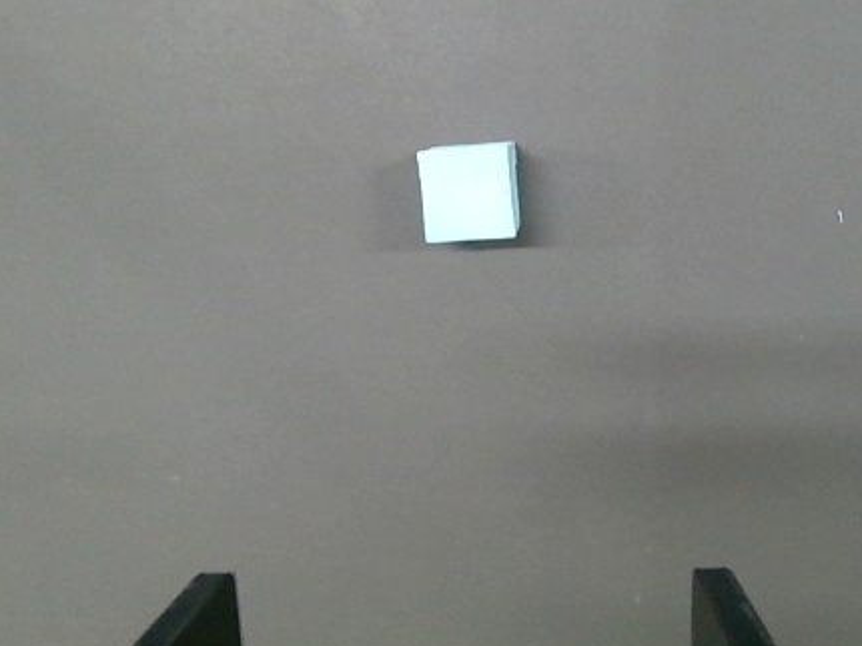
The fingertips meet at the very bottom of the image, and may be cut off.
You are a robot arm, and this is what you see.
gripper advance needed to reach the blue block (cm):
35.4
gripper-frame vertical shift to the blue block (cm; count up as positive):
12.8
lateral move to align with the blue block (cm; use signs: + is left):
2.2
